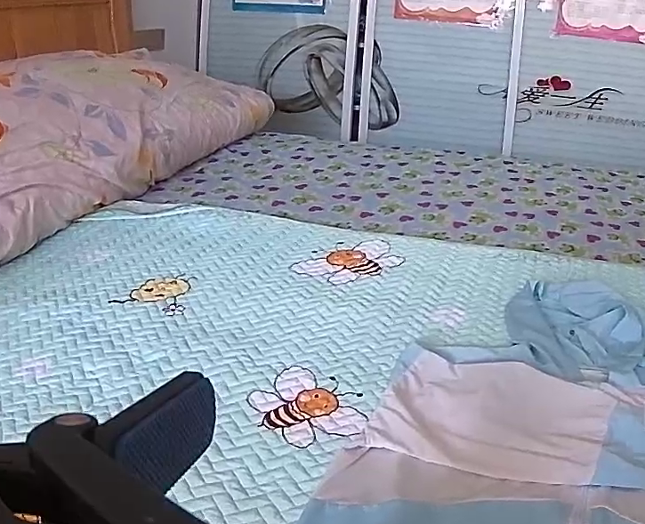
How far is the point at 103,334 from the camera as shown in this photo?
83.3cm

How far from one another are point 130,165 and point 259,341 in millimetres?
657

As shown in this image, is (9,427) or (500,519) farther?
(9,427)

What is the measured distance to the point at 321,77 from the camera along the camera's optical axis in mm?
2780

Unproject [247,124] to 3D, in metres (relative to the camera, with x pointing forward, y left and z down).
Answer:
(1.862, 0.219, -0.386)

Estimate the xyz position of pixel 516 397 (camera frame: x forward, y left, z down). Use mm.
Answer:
(682, -205, 147)

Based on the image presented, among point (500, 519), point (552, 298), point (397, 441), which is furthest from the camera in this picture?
point (552, 298)

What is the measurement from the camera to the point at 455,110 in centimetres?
266.4

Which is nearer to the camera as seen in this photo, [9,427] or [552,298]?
[9,427]

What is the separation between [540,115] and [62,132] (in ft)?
6.421

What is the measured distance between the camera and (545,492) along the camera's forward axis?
0.548 metres

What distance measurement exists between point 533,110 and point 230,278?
194.4cm

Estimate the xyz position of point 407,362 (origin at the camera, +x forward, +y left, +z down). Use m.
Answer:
(0.767, -0.097, 0.118)

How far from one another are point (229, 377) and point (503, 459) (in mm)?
322

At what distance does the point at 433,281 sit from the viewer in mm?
1002

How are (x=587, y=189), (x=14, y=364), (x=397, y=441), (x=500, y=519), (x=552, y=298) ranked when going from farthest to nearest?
1. (x=587, y=189)
2. (x=552, y=298)
3. (x=14, y=364)
4. (x=397, y=441)
5. (x=500, y=519)

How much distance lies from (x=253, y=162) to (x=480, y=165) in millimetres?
597

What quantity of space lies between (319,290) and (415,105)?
75.62 inches

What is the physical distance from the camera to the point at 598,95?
2.436 meters

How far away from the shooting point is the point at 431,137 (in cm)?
274.2

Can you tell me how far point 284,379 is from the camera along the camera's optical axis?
29.42 inches

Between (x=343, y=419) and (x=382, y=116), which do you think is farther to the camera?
(x=382, y=116)

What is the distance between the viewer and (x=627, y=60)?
234.5 centimetres
